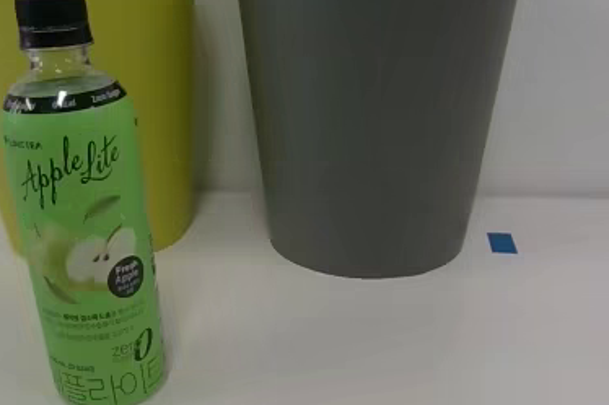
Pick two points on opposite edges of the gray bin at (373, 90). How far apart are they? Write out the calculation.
Actual span ≈ 16.2 cm
Opposite edges: (255, 108), (494, 98)
Span in pixels = sqrt((494 - 255)^2 + (108 - 98)^2) = 239 px
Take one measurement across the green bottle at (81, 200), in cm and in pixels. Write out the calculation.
Actual span ≈ 5.8 cm
Opposite edges: (16, 209), (142, 193)
Span in pixels = sqrt((142 - 16)^2 + (209 - 193)^2) = 127 px
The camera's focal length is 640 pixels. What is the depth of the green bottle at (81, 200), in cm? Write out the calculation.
Distance = focal length * actual span / span in pixels = 640 * 5.8 / 127 = 29.2 cm
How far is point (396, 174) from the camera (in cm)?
42.1
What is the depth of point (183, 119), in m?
0.499
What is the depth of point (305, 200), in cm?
45.2
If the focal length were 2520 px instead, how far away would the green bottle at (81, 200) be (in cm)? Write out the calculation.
Distance = focal length * actual span / span in pixels = 2520 * 5.8 / 127 = 115.1 cm
